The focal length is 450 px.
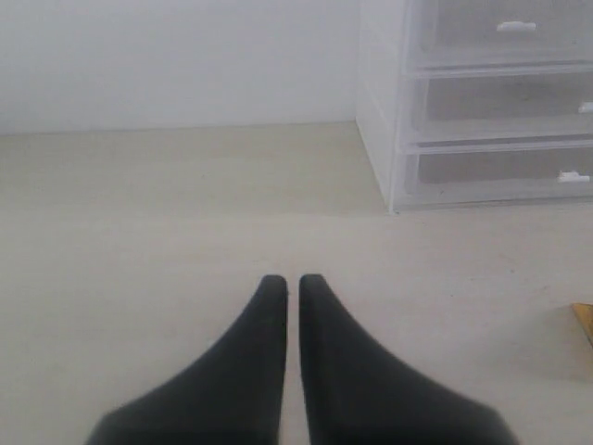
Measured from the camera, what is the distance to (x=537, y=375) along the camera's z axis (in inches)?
12.10

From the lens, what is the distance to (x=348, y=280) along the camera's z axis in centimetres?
39.1

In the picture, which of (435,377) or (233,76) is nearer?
(435,377)

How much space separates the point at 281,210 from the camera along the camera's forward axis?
484 millimetres

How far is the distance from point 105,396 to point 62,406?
0.026 m

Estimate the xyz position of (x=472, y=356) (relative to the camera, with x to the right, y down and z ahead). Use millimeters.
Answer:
(124, 108, 322)

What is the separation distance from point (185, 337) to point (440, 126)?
0.973 ft

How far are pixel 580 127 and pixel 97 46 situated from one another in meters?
0.569

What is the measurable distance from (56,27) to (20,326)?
0.404 m

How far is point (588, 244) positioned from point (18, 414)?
475 mm

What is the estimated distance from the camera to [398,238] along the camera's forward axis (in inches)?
17.23

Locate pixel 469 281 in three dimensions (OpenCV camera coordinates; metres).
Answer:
(0.146, 0.067, 0.385)

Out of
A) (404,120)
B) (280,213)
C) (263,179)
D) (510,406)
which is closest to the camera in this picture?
(510,406)

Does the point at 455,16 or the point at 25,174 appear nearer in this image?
the point at 455,16

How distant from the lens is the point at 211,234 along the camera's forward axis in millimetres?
453

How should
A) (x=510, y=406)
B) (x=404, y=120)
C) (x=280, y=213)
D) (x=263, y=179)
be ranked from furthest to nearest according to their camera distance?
(x=263, y=179), (x=280, y=213), (x=404, y=120), (x=510, y=406)

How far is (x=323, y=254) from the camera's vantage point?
0.420m

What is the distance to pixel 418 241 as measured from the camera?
17.03 inches

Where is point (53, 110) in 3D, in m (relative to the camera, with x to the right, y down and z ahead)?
(-0.342, -0.129, 0.652)

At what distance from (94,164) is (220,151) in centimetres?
16.0

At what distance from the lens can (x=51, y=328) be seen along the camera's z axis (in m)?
0.357

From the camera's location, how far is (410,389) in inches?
2.52

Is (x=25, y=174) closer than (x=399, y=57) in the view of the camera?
No
